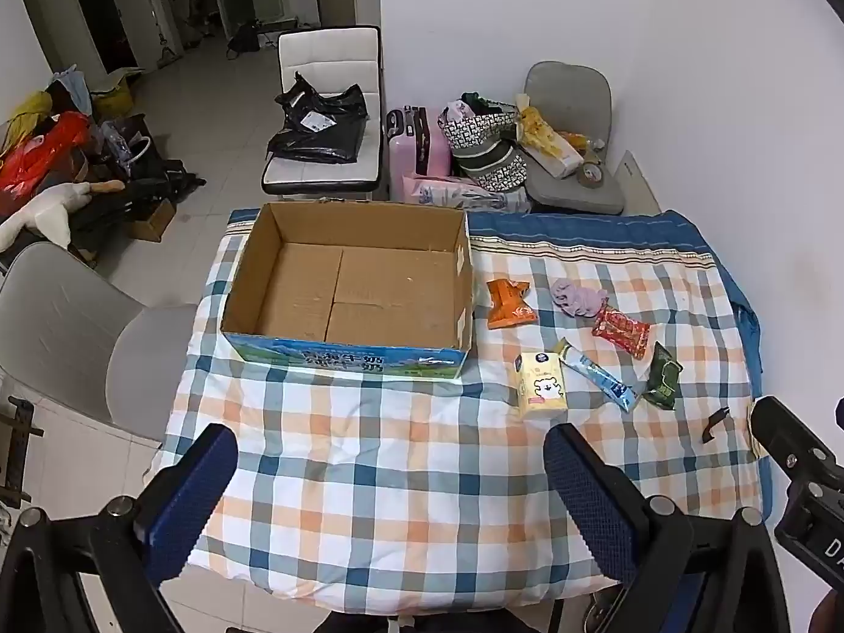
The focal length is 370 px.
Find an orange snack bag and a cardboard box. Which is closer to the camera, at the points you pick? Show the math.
Orange snack bag: pixel (508, 312), depth ≈ 58.0 cm
Cardboard box: pixel (150, 229), depth ≈ 163.2 cm
Depths: 58.0 < 163.2
Answer: orange snack bag
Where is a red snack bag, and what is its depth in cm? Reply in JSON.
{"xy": [614, 326], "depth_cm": 56.4}
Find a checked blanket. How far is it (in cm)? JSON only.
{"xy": [373, 493], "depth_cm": 45.5}
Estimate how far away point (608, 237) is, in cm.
68.3
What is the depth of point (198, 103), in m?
2.435
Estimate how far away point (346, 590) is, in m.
0.397
